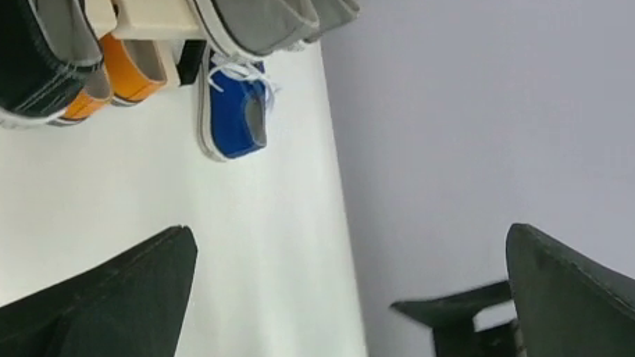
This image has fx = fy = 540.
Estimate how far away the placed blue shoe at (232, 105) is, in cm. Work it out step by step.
Real size ≈ 8.6 cm
Opposite edges: (200, 103), (268, 108)
Size in pixels = sqrt((268 - 200)^2 + (108 - 103)^2) = 68 px
Depth = focal length * real size / size in pixels = 540 * 8.6 / 68 = 68.3 cm
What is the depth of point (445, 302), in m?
0.52
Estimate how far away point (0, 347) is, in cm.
6.9
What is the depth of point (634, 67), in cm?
76.3
